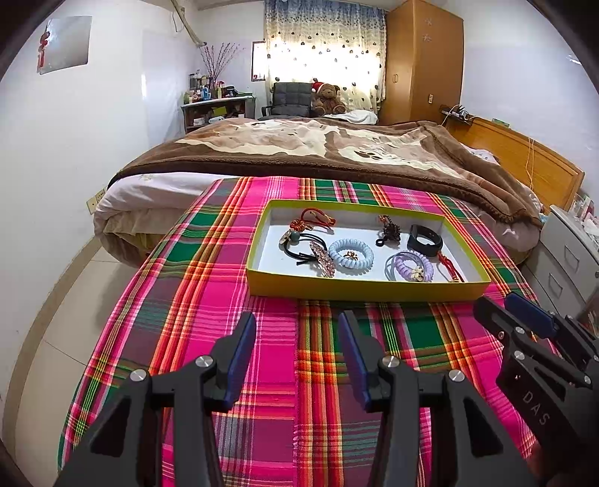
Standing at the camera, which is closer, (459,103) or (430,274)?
(430,274)

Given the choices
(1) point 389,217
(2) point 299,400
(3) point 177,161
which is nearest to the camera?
(2) point 299,400

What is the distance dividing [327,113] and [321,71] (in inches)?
21.78

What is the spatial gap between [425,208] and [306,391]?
0.393 m

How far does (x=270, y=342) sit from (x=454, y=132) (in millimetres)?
2199

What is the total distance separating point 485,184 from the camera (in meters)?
0.691

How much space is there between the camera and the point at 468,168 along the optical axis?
0.900 m

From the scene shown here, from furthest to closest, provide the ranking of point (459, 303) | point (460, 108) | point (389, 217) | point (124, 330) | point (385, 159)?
point (460, 108), point (385, 159), point (389, 217), point (459, 303), point (124, 330)

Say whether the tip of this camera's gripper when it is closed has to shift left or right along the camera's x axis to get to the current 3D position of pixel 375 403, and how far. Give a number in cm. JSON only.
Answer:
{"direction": "right", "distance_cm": 2.7}

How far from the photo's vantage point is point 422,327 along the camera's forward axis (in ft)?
0.645

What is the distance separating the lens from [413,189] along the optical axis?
21.99 inches

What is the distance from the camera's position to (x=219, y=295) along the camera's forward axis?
0.220m

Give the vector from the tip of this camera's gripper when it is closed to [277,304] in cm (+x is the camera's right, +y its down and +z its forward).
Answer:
(-1.7, 1.0, 8.6)

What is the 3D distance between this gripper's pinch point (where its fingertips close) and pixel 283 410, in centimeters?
7.6

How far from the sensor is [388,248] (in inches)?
11.32

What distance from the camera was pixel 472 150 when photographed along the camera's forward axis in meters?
1.117

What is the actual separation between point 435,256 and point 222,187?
15.39 inches

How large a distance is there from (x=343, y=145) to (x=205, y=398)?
1120mm

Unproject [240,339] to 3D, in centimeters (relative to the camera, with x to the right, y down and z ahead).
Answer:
(-2.3, 3.4, 9.0)

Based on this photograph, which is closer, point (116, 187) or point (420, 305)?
point (420, 305)

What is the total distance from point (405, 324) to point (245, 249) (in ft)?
0.662

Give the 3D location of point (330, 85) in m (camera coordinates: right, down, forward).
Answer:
(0.377, -1.892, 1.995)

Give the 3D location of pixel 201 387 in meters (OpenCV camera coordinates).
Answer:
(-0.031, 0.043, 0.062)

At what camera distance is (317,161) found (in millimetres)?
578

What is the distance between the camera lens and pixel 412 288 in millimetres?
202

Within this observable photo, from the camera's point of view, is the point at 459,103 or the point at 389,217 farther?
the point at 459,103

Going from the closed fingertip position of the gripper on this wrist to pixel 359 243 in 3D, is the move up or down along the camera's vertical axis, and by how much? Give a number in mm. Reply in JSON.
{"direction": "up", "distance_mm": 52}
